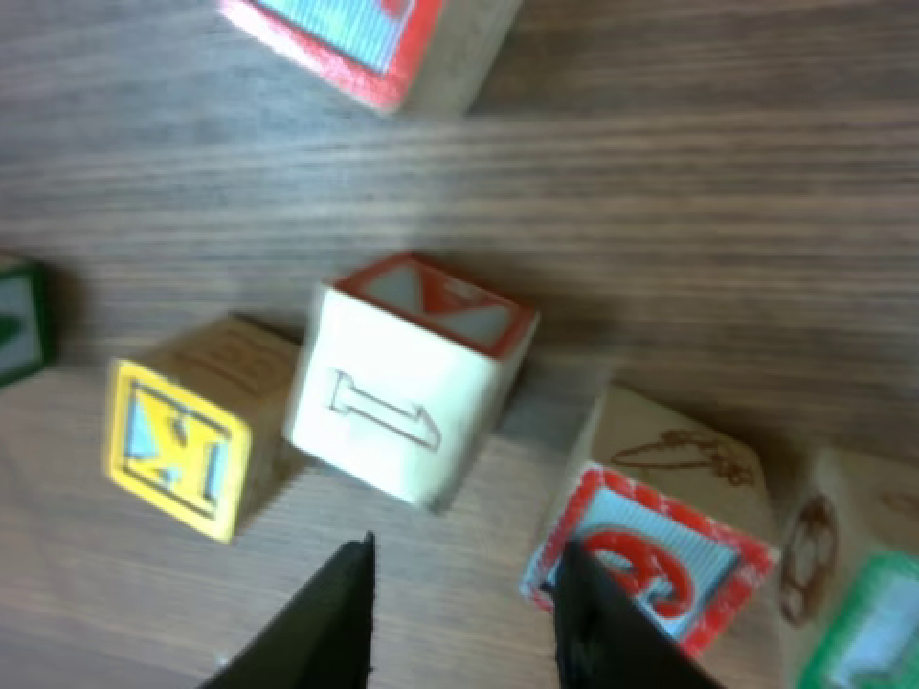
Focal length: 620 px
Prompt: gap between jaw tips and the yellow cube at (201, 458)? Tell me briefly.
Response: Approximately 5.4 centimeters.

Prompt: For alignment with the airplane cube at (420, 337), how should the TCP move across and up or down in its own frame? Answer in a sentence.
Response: Move the gripper 0.7 centimeters to the left and 3.4 centimeters up.

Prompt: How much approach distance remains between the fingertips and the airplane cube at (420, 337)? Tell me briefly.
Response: Close to 1.1 centimeters.

